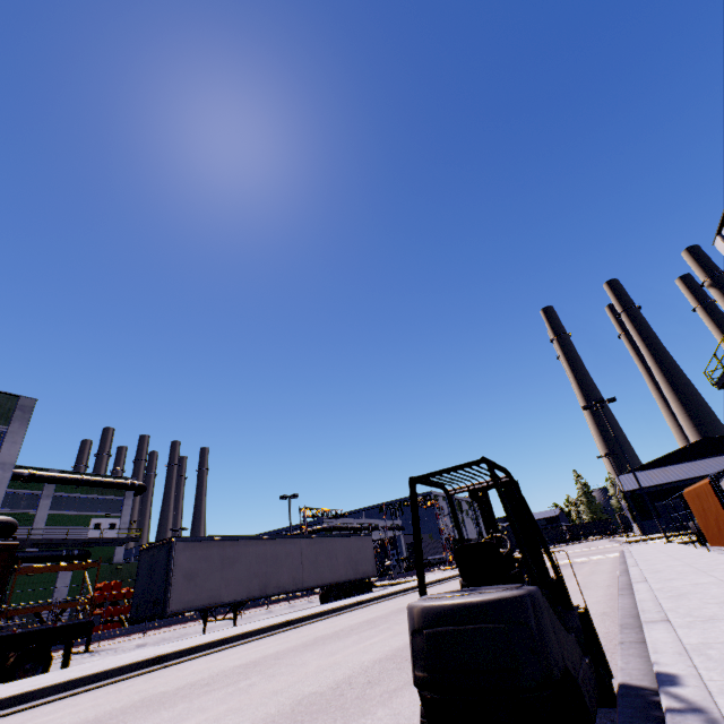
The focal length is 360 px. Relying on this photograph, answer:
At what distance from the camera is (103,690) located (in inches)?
312

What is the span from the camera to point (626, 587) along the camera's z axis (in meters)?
9.85

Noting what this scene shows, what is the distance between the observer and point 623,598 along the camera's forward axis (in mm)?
8305

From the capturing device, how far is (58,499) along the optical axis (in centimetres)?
3775

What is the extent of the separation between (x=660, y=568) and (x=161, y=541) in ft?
60.9

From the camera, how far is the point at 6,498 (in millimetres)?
34500

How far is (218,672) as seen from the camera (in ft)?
25.8

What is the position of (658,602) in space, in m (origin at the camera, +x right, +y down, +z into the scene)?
(5.12, 4.15, 6.25)

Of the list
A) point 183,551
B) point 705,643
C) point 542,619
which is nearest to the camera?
point 542,619

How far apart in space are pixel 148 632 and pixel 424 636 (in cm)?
2288

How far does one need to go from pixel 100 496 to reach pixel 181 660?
40307 millimetres

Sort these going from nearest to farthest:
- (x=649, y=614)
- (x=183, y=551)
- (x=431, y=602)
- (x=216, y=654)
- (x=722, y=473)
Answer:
(x=431, y=602)
(x=649, y=614)
(x=216, y=654)
(x=183, y=551)
(x=722, y=473)

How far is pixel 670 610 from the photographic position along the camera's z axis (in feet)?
18.4

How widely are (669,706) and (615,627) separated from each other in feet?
15.6

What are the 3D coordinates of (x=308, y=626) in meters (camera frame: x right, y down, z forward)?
(-1.98, 9.73, 13.33)

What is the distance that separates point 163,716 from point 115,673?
5.20m

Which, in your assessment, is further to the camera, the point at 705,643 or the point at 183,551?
the point at 183,551

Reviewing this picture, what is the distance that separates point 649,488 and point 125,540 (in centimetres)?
6671

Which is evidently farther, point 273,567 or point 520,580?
point 273,567

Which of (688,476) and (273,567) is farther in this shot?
(688,476)

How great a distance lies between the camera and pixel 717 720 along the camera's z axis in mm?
2363

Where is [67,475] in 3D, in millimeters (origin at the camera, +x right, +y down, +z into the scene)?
(-30756, 11866, 37781)

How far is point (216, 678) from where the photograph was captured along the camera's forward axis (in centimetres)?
736
